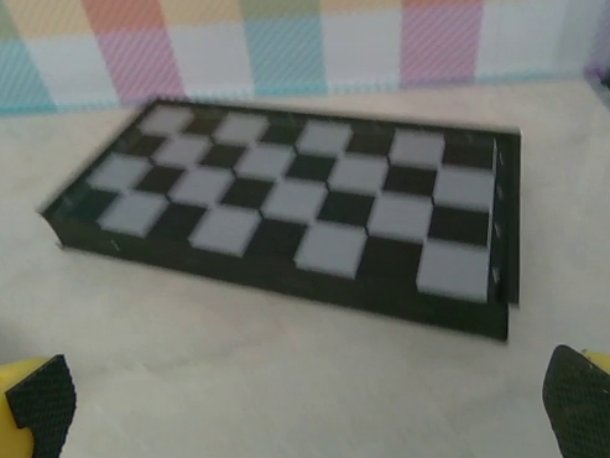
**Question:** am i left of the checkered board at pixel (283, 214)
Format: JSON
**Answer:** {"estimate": false}

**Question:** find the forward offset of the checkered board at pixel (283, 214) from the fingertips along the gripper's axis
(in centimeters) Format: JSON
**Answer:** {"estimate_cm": 24.7}

